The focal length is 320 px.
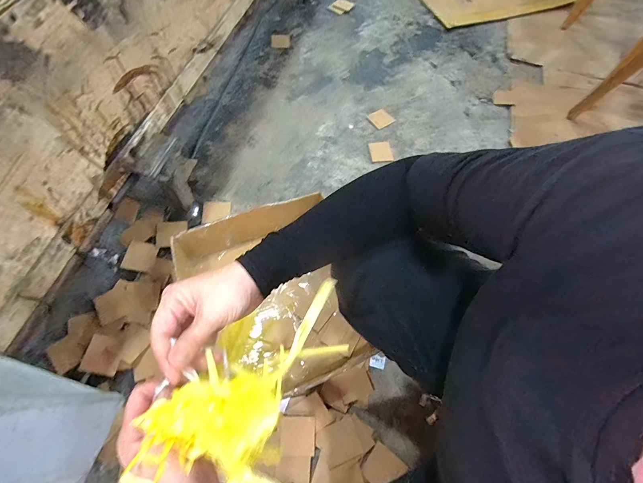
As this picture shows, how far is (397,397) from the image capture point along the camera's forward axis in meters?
0.65

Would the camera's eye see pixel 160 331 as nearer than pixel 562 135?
Yes

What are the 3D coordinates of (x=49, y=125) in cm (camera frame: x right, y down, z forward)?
(-38.1, -16.2, 44.6)

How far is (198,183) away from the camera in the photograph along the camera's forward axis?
867 mm

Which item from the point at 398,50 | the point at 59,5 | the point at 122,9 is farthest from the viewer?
the point at 398,50

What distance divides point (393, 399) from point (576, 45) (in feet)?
4.84

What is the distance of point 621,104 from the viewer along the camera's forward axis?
1.06 m

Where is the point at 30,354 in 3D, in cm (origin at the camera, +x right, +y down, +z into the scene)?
(-60.9, 23.7, 66.7)

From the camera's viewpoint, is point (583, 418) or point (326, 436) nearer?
point (583, 418)

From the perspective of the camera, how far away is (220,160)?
916mm

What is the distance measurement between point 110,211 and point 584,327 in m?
0.73

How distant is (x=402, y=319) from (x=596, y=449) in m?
0.23

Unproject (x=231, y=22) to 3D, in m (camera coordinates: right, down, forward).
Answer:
(-0.225, -0.548, 0.793)

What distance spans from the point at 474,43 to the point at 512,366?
4.452ft

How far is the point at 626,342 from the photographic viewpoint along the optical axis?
0.542 ft

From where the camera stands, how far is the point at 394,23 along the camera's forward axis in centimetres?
123.7

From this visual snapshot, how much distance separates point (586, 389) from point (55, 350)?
2.887 feet

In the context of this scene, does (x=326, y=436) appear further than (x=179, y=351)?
Yes

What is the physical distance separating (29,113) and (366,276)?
0.49 metres

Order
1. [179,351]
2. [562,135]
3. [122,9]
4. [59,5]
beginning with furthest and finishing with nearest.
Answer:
[562,135], [122,9], [59,5], [179,351]

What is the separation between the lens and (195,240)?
70.1cm

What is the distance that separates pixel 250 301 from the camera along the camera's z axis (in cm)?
32.0

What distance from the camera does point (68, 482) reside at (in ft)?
1.21
